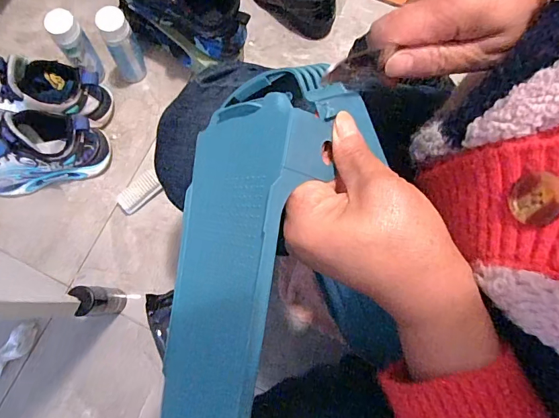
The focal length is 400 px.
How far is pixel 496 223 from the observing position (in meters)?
0.21

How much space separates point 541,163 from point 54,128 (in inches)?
26.74

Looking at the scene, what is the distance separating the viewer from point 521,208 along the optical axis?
0.20 metres

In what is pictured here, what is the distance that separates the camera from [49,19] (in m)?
0.56

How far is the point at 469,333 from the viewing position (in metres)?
0.20

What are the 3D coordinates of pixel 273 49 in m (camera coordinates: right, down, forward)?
(-0.015, -0.309, 0.758)

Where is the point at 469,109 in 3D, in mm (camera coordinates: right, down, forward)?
(105, -57, 235)

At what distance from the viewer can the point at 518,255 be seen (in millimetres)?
200

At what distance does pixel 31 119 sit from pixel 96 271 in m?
0.28

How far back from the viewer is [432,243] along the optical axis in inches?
7.63

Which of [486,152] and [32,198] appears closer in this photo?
[486,152]

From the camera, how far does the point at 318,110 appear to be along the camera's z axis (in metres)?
0.23

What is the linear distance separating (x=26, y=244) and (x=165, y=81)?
38.0 centimetres

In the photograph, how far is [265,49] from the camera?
29.76 inches

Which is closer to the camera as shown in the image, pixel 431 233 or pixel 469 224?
pixel 431 233

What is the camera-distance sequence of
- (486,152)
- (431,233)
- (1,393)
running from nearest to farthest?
(431,233), (486,152), (1,393)

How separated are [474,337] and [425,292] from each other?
0.097 feet

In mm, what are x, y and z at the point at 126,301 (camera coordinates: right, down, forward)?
(-249, 149, 619)

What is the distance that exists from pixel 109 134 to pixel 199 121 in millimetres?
449

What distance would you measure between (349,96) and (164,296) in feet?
1.53

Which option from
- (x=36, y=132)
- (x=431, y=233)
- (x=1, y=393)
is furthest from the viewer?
(x=36, y=132)

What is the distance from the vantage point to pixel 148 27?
659mm
